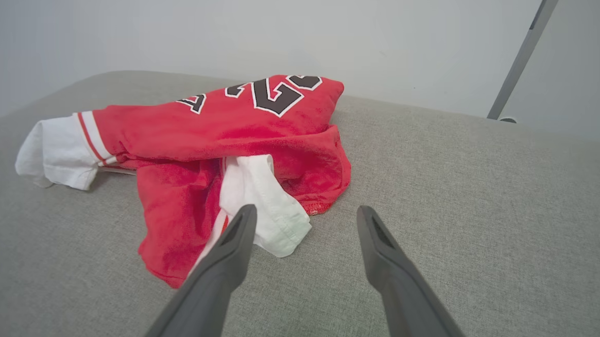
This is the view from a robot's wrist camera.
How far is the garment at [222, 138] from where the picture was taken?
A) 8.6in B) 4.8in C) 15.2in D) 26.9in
A
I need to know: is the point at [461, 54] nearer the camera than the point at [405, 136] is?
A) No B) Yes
A
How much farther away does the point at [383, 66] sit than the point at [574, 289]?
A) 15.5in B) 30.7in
A
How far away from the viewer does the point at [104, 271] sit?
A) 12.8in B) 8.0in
B
